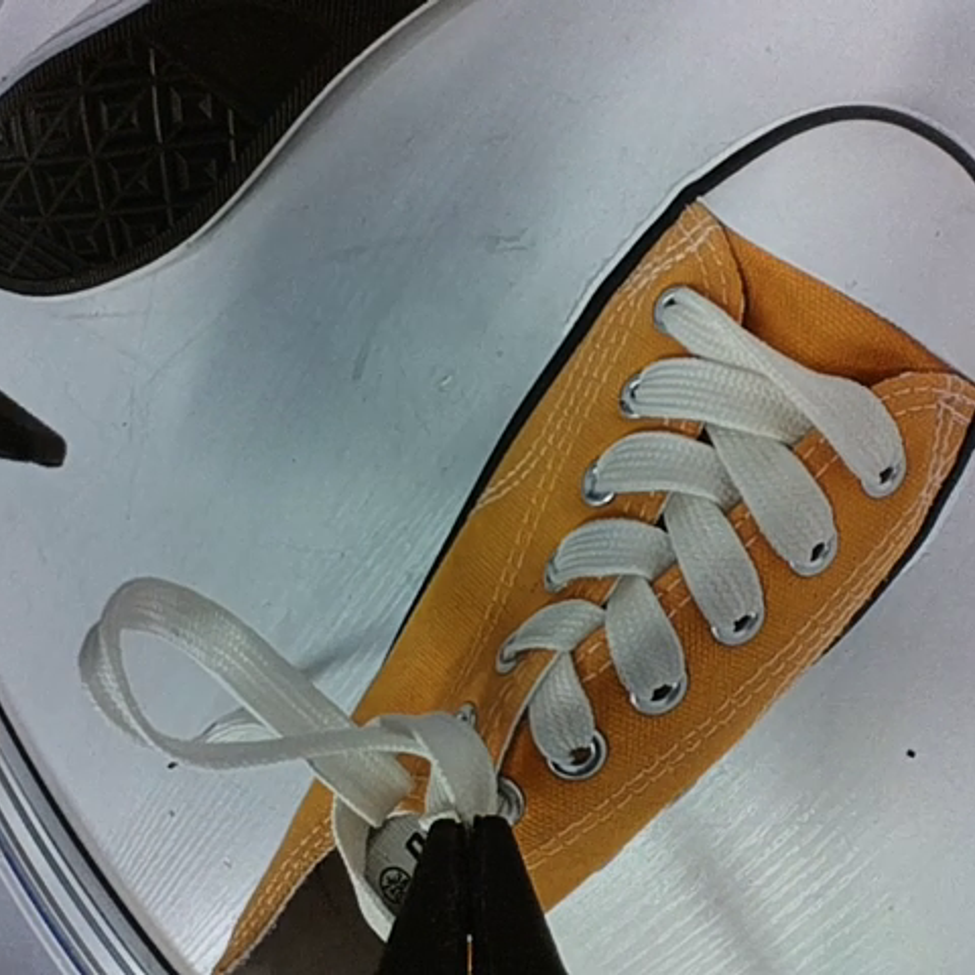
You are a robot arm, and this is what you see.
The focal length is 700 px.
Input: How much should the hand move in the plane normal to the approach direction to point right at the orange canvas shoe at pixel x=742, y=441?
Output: right: 0.041 m and up: 0.047 m
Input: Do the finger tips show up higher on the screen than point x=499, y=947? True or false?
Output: true
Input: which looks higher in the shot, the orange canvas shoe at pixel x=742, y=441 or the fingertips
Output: the orange canvas shoe at pixel x=742, y=441
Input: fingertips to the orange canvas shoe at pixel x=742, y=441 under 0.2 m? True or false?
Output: true
